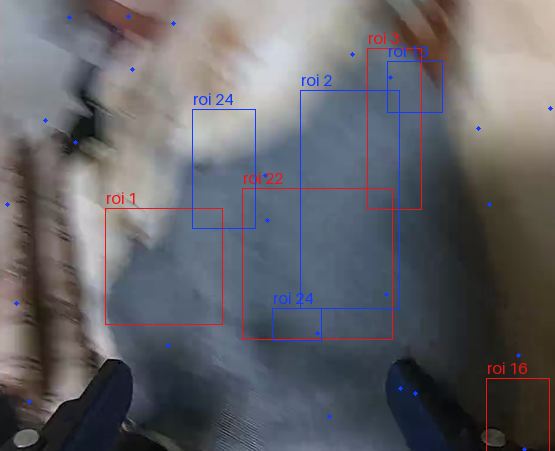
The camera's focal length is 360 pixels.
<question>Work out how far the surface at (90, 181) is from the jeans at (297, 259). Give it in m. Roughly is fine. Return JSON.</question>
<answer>{"answer_m": 0.64}</answer>
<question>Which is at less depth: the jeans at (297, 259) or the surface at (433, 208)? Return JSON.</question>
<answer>{"answer": "surface at (433, 208)"}</answer>
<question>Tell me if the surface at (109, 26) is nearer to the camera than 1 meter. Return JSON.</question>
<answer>{"answer": true}</answer>
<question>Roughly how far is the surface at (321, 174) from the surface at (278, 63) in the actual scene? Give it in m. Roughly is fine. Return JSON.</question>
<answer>{"answer_m": 0.11}</answer>
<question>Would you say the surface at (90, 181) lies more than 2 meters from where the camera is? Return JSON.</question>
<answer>{"answer": false}</answer>
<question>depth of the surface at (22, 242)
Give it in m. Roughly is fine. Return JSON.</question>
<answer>{"answer_m": 0.58}</answer>
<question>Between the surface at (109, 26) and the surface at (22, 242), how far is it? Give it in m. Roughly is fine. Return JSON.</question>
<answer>{"answer_m": 0.48}</answer>
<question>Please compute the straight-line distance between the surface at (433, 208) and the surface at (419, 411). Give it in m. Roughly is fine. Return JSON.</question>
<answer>{"answer_m": 0.07}</answer>
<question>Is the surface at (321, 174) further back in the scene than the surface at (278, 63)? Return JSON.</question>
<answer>{"answer": false}</answer>
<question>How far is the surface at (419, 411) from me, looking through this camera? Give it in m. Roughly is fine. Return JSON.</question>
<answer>{"answer_m": 0.08}</answer>
